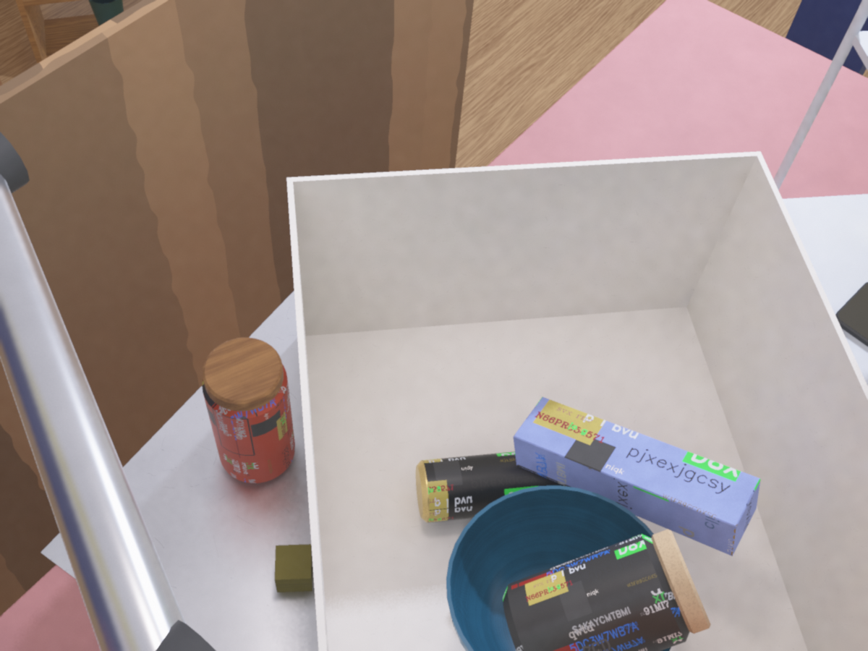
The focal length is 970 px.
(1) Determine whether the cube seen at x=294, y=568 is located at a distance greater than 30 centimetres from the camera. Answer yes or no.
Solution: yes
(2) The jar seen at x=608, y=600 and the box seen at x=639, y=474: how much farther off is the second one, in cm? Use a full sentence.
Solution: Depth-wise, the box seen at x=639, y=474 exceeds the jar seen at x=608, y=600 by 10.9 centimetres.
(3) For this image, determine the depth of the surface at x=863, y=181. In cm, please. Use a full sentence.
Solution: The distance between the camera and the surface at x=863, y=181 comes out to 112.4 centimetres.
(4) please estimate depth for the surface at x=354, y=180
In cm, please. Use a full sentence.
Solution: In camera coordinates, the surface at x=354, y=180 has a depth of 77.8 centimetres.
